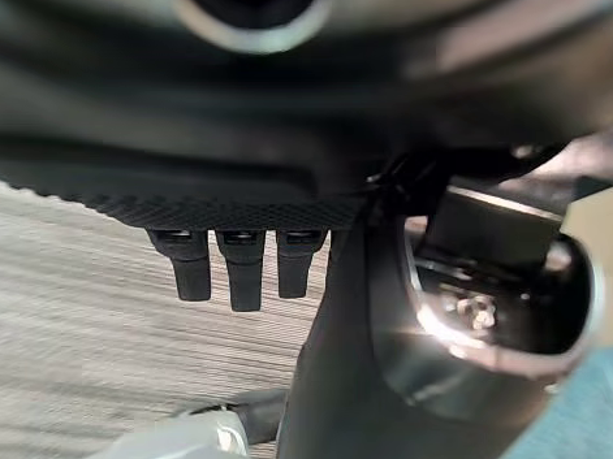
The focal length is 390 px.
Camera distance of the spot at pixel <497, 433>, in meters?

0.067 m

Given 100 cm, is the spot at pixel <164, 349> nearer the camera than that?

yes

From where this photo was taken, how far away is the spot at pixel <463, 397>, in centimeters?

6.3 cm

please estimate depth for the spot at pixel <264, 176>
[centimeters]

6.4 cm

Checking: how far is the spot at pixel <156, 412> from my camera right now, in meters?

0.525 m

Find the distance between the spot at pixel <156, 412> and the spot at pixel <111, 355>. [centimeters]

10.3 cm

